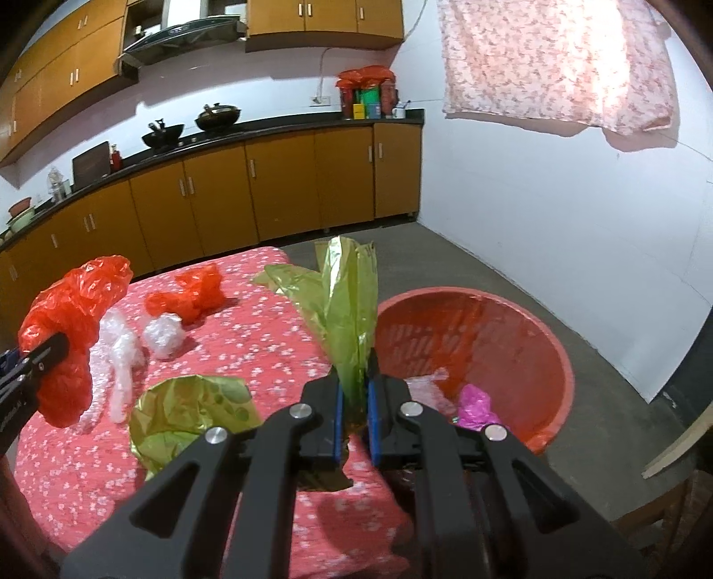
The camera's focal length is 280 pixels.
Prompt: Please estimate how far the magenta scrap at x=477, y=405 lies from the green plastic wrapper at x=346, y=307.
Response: 0.361 metres.

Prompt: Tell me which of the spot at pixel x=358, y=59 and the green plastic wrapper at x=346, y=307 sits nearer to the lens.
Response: The green plastic wrapper at x=346, y=307.

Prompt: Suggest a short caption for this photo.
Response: Sorting plastic bags in a kitchen

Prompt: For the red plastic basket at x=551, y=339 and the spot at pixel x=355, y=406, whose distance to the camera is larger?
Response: The red plastic basket at x=551, y=339.

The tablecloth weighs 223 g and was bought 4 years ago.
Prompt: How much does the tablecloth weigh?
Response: 223 g

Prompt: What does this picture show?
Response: A black gripper holds a piece of green plastic over a patterned table with crumpled plastic bags on it, next to a large red tub in a kitchen with brown cabinets.

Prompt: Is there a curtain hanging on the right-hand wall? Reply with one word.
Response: Yes

